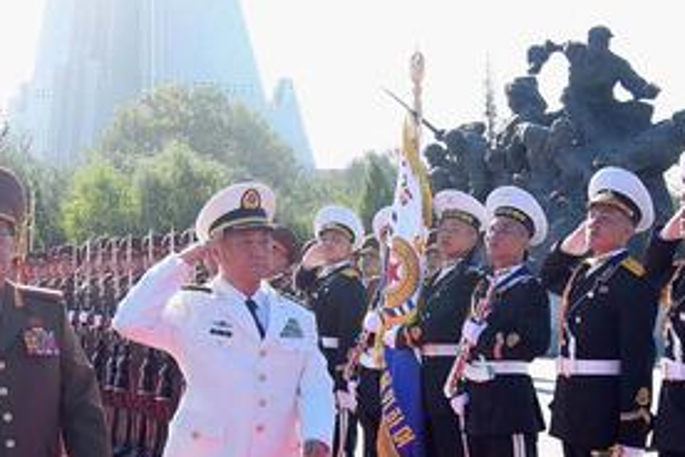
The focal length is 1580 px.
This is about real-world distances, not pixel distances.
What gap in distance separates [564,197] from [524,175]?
5.47 ft

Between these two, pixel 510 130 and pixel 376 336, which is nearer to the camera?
pixel 376 336

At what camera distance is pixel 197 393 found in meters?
5.25

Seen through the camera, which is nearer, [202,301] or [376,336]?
[202,301]

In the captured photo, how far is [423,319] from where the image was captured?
8.45m

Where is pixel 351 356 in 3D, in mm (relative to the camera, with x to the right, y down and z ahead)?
(55, 814, 10069)

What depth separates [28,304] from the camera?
5.28m

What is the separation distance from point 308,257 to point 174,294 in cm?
637

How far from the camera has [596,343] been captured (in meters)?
6.64

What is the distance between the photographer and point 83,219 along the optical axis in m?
68.0

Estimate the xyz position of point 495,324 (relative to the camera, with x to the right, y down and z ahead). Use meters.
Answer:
(0.73, 0.46, 7.57)

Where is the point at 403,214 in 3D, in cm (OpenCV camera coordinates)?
(34, -7, 874)

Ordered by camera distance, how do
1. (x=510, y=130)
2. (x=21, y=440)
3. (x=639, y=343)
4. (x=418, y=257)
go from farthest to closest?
(x=510, y=130), (x=418, y=257), (x=639, y=343), (x=21, y=440)

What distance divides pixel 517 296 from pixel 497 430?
653 mm

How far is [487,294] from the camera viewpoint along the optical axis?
25.2 ft

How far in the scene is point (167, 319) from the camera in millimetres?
5266

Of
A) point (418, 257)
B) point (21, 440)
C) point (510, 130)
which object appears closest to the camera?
point (21, 440)

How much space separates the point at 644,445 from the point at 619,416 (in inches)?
9.4

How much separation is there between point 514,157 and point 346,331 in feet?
64.8

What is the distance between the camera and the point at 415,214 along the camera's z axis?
8.70m

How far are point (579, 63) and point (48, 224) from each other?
42.5 metres

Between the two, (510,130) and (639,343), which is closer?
(639,343)

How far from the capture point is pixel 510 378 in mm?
7514
